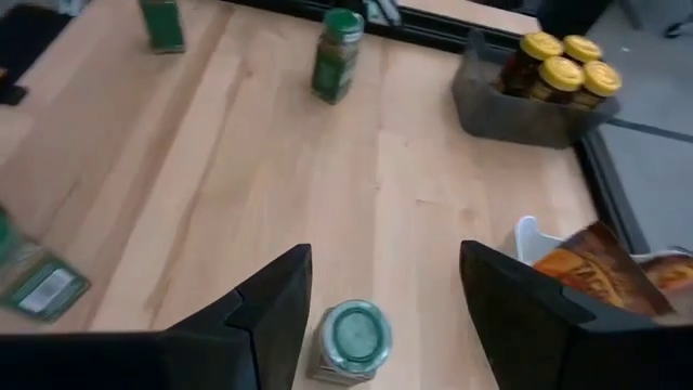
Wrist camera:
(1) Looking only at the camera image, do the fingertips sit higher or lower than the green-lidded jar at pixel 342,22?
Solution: lower
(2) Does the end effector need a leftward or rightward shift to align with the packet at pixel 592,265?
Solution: right
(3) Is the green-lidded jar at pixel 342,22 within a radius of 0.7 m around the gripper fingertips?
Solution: yes
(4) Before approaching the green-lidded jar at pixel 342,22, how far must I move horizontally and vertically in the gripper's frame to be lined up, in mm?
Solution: left 18 mm; up 100 mm
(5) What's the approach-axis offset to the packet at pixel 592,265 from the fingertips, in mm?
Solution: 161 mm
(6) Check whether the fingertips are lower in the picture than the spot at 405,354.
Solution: no
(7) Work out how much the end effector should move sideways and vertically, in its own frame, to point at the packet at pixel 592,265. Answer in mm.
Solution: right 197 mm; down 104 mm
